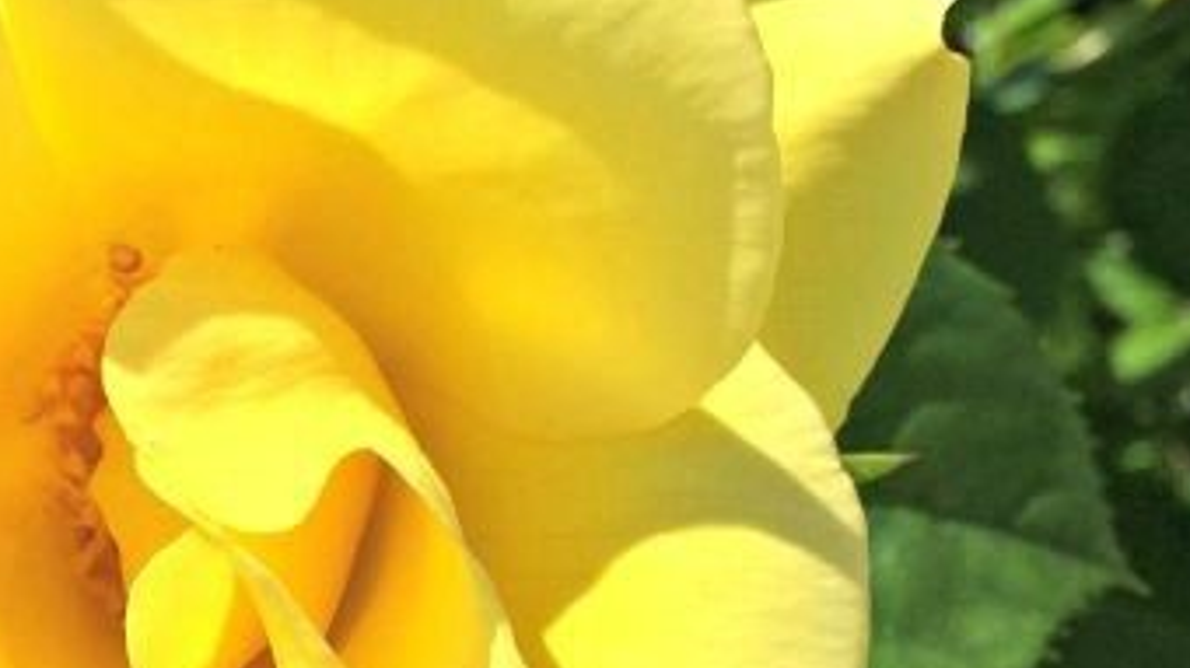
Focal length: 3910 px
**Question:** real length of the flower center? I need it in centimetres.
**Answer:** 2.1

**Question:** I'm wondering how far the flower center @ (85, 435) is from the rose bloom @ (155, 414). I need it in centimetres.
**Answer:** 1.9

**Question:** what depth is the rose bloom at
I need it in centimetres.
**Answer:** 21.9

**Question:** Checking: how far is the flower center from my camera right now? I need it in centimetres.
**Answer:** 23.7

